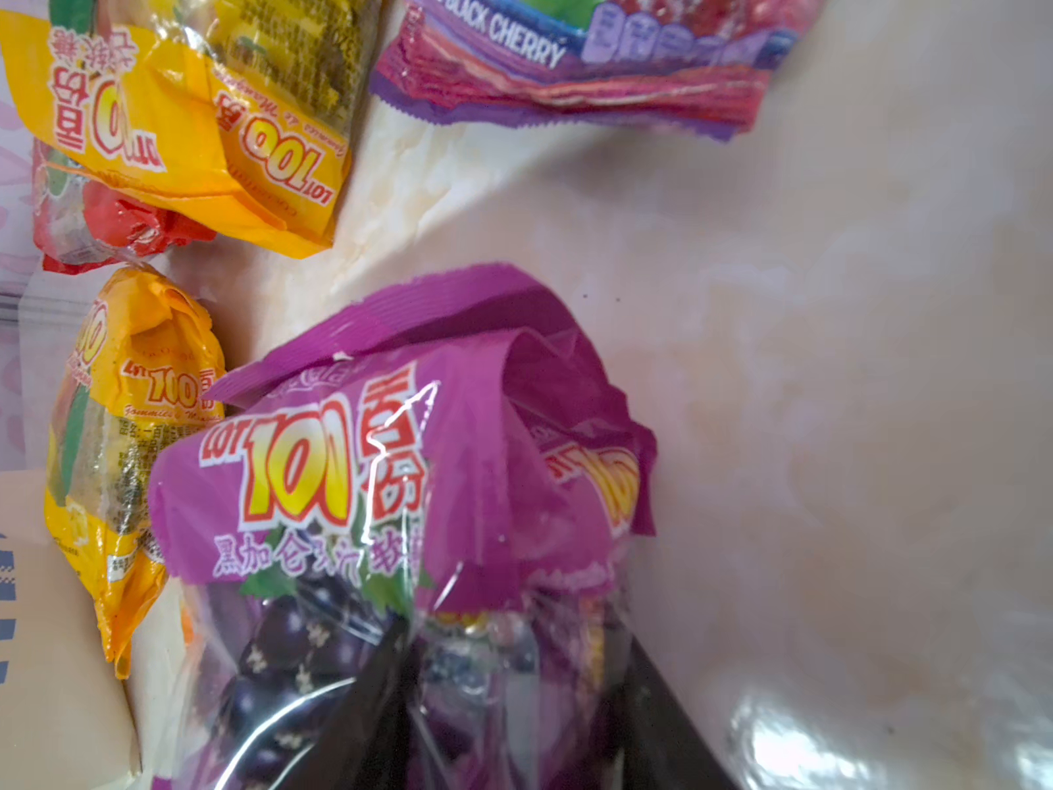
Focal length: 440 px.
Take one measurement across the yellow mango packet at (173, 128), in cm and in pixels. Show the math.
Physical span ≈ 13.8 cm
Edges: (29, 128), (350, 128)
Apparent span = 350 - 29 = 321 px
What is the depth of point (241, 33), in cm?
14.3
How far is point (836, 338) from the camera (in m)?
0.098
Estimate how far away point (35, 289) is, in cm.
55.2
